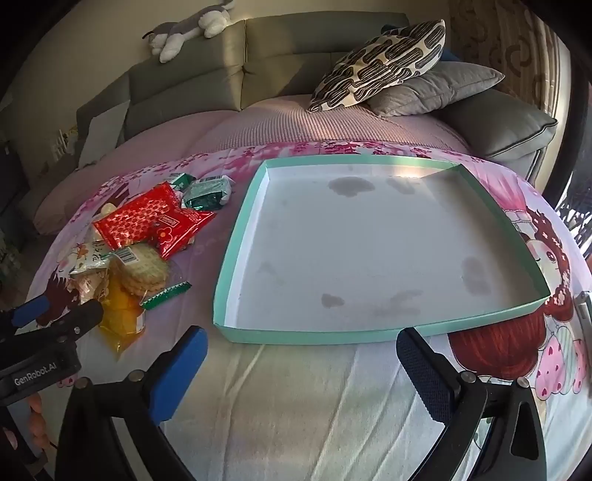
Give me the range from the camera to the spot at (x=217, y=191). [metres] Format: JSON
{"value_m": 0.258}
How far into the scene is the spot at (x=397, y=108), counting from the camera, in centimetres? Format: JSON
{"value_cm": 41.8}
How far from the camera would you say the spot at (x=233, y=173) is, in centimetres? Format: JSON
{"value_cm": 32.8}
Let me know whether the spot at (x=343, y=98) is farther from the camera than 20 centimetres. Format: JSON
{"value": true}
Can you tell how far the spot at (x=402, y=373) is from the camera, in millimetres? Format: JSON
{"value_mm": 132}
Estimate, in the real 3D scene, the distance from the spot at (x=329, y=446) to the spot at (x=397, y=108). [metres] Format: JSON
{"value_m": 0.611}
